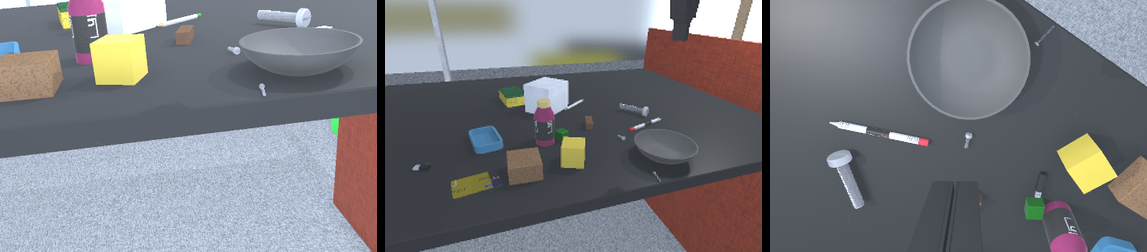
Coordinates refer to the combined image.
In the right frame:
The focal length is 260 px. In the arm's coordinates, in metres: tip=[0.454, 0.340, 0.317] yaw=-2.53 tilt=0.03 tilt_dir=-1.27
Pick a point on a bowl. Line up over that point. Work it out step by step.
Bowl: at (969, 57)
Spot straight below the gripper: (973, 65)
Gap right in the image ≈ -0.005 m
Gap up in the image ≈ 0.011 m
Image right, in the arm's axes = (cos(yaw), sin(yaw)) = (cos(-2.53), sin(-2.53)) = (-0.819, -0.574)
Image up, in the arm's axes = (-sin(yaw), cos(yaw)) = (0.574, -0.819)
Move = gap right × image right + gap up × image up = -0.005 × (-0.819, -0.574) + 0.011 × (0.574, -0.819) = (0.010, -0.006) m
Goal = tip + move = (0.454, 0.340) + (0.010, -0.006) = (0.464, 0.334) m
Length of the move = √(0.010² + (-0.006)²) = 0.012 m
Lined up before moving (within 0.02 m)? 0.012 < 0.02, so yes
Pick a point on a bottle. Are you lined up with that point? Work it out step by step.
Bottle: at (1066, 241)
Spot straight below the gripper: (973, 65)
Gap right in the image ≈ 0.122 m
Gap up in the image ≈ -0.214 m
Image right, in the arm's axes = (cos(yaw), sin(yaw)) = (cos(-2.53), sin(-2.53)) = (-0.819, -0.574)
Image up, in the arm's axes = (-sin(yaw), cos(yaw)) = (0.574, -0.819)
Move = gap right × image right + gap up × image up = 0.122 × (-0.819, -0.574) + (-0.214) × (0.574, -0.819) = (-0.223, 0.105) m
Goal = tip + move = (0.454, 0.340) + (-0.223, 0.105) = (0.231, 0.445) m
Length of the move = √((-0.223)² + 0.105²) = 0.246 m
Lined up (within 0.02 m)? 0.246 ≥ 0.02, so no
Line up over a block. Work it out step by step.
Block: at (1034, 208)
Spot straight below the gripper: (973, 65)
Gap right in the image ≈ 0.091 m
Gap up in the image ≈ -0.205 m
Image right, in the arm's axes = (cos(yaw), sin(yaw)) = (cos(-2.53), sin(-2.53)) = (-0.819, -0.574)
Image up, in the arm's axes = (-sin(yaw), cos(yaw)) = (0.574, -0.819)
Move = gap right × image right + gap up × image up = 0.091 × (-0.819, -0.574) + (-0.205) × (0.574, -0.819) = (-0.192, 0.116) m
Goal = tip + move = (0.454, 0.340) + (-0.192, 0.116) = (0.262, 0.456) m
Length of the move = √((-0.192)² + 0.116²) = 0.224 m
Lined up before moving (within 0.02 m)? 0.224 ≥ 0.02, so no
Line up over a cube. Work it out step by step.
Cube: at (1086, 163)
Spot straight below the gripper: (973, 65)
Gap right in the image ≈ 0.141 m
Gap up in the image ≈ -0.111 m
Image right, in the arm's axes = (cos(yaw), sin(yaw)) = (cos(-2.53), sin(-2.53)) = (-0.819, -0.574)
Image up, in the arm's axes = (-sin(yaw), cos(yaw)) = (0.574, -0.819)
Move = gap right × image right + gap up × image up = 0.141 × (-0.819, -0.574) + (-0.111) × (0.574, -0.819) = (-0.179, 0.010) m
Goal = tip + move = (0.454, 0.340) + (-0.179, 0.010) = (0.275, 0.350) m
Length of the move = √((-0.179)² + 0.010²) = 0.179 m
Lined up before moving (within 0.02 m)? 0.179 ≥ 0.02, so no
